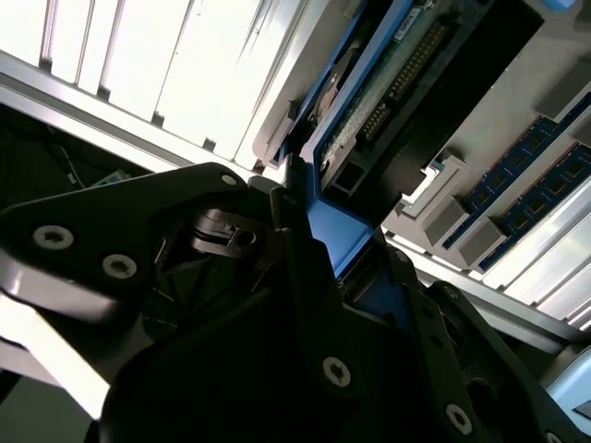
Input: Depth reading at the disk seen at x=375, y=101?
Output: 0.120 metres
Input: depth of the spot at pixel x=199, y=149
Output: 0.271 metres
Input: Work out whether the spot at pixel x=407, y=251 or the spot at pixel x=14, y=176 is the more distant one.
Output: the spot at pixel x=14, y=176
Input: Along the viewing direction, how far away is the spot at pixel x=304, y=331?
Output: 0.069 metres
